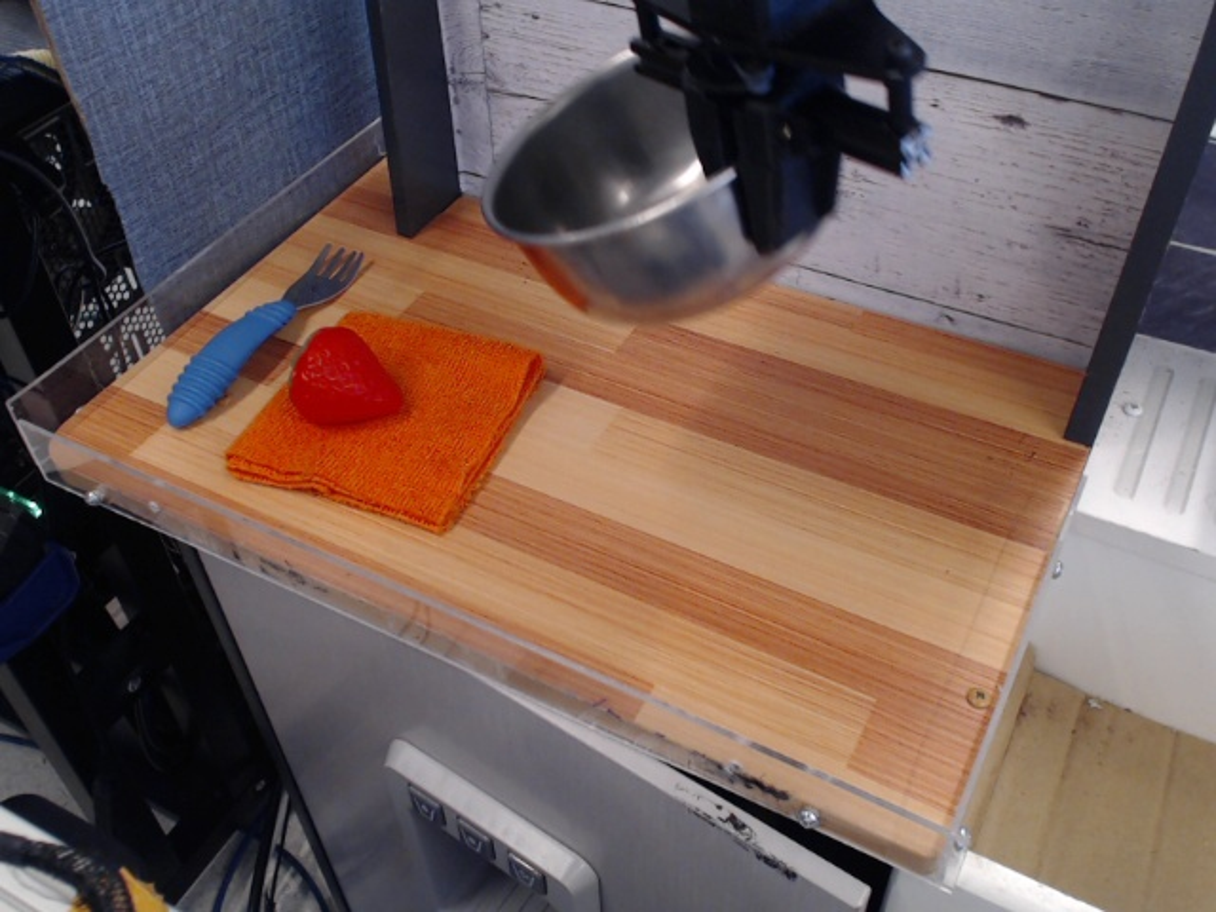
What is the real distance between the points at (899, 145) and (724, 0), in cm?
5.6
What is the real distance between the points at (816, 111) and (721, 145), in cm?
3.4
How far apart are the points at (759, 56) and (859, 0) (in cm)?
2.9
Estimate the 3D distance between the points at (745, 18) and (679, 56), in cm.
4.6
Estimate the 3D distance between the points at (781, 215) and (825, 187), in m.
0.022
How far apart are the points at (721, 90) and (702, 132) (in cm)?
1.5
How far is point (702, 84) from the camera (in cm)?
31.0
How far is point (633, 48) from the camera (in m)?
0.339
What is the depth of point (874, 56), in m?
0.272
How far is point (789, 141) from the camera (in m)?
0.298
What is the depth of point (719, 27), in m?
0.292
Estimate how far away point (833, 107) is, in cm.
29.3
